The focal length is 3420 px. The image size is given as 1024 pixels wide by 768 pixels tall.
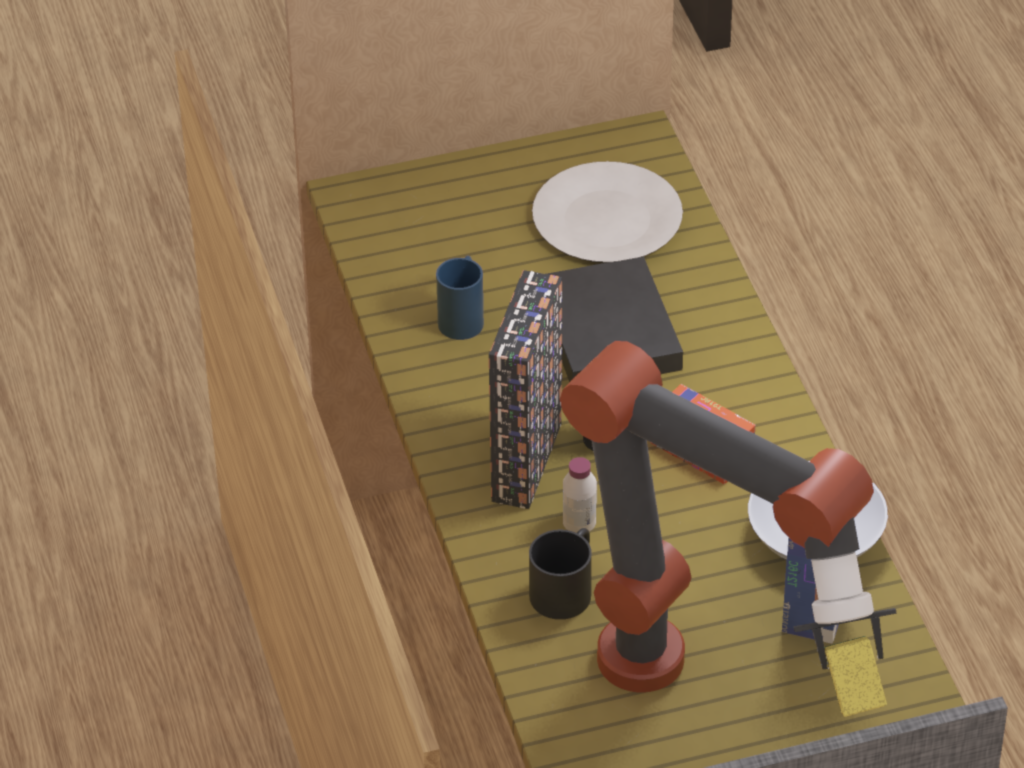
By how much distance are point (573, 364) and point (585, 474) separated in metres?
0.296

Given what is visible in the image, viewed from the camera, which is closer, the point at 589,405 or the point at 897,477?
the point at 589,405

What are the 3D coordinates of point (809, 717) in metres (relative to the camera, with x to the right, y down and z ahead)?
(0.395, 0.443, 4.550)

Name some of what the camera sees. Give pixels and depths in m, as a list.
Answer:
- bottle [579, 496]: 4.738 m
- box [614, 315]: 5.048 m

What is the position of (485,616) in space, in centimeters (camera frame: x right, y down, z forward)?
(-3.6, 31.8, 468.3)

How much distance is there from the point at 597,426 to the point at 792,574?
17.29 inches

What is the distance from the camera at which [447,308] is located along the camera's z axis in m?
5.033

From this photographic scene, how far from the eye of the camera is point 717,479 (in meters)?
4.858

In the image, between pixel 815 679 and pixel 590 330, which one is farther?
pixel 590 330

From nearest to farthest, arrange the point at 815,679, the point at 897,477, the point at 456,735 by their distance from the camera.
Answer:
the point at 815,679
the point at 456,735
the point at 897,477

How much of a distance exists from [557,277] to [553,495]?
32.3cm

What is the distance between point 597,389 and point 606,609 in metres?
0.391

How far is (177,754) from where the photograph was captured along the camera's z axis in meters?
5.460

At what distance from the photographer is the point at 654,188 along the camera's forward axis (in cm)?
528.8

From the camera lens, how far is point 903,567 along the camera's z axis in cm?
573.2

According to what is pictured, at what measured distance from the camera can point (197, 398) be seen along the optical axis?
237.52 inches

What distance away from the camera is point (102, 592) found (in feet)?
18.729

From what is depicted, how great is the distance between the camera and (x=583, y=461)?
15.525ft
